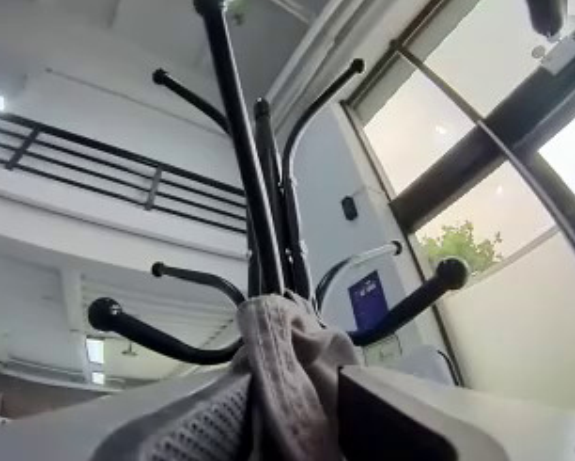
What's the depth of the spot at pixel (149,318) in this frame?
Depth: 315.4 cm.

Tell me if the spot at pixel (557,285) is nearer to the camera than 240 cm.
Yep.

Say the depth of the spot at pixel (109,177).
Depth: 234.4 cm.

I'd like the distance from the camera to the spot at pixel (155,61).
Maybe 366.8 cm.

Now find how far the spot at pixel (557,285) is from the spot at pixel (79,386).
Just about 710.1 cm.

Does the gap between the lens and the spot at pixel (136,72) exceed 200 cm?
Yep.

